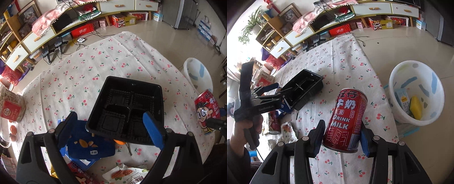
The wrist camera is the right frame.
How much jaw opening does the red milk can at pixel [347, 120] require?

3.5 cm

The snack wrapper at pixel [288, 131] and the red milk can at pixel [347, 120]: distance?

24.1 cm

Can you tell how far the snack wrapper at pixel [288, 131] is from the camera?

23.0 cm

